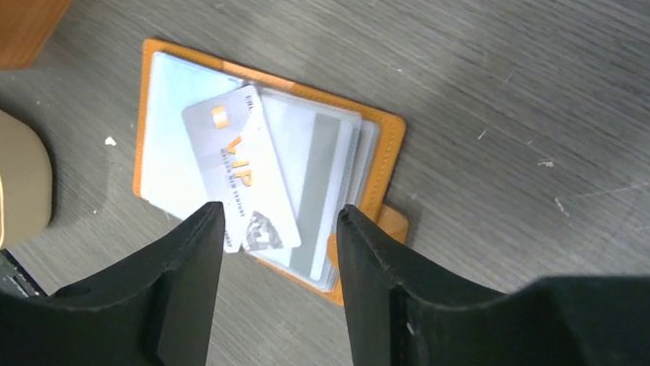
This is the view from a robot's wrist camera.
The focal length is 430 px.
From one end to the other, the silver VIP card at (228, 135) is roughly 8 cm.
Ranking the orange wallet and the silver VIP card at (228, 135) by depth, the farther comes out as the silver VIP card.
